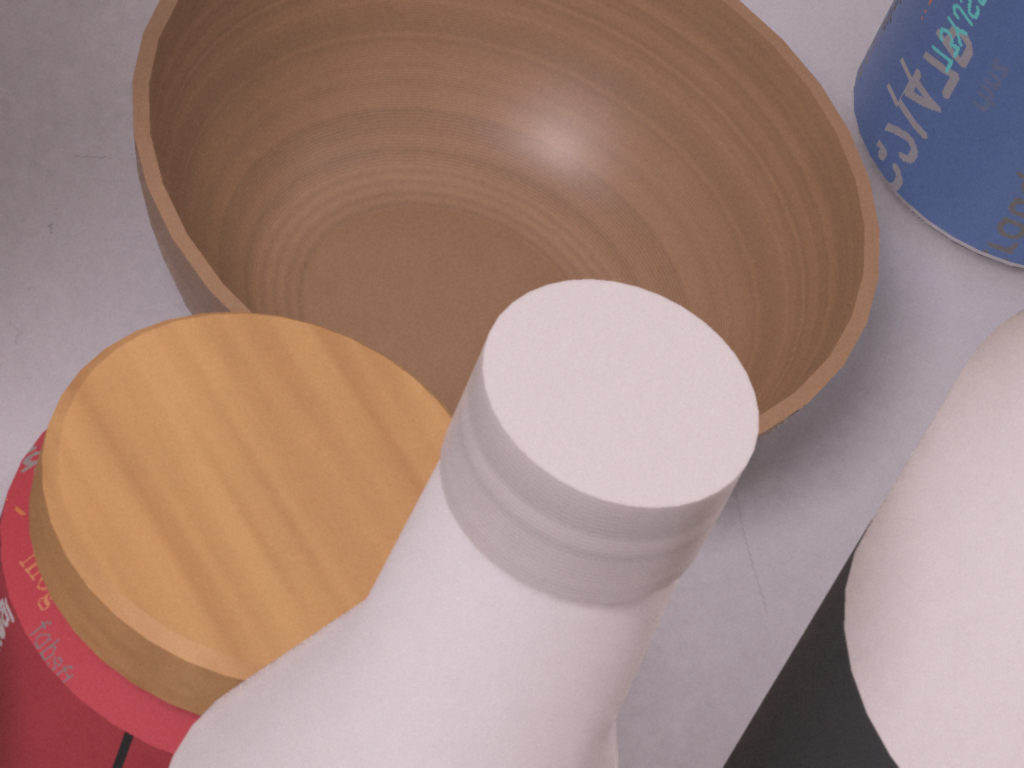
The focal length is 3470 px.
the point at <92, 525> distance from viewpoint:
49 centimetres
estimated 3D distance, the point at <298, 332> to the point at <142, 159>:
9 centimetres
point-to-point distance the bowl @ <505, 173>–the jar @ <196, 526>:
21 centimetres
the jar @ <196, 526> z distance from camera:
50 centimetres
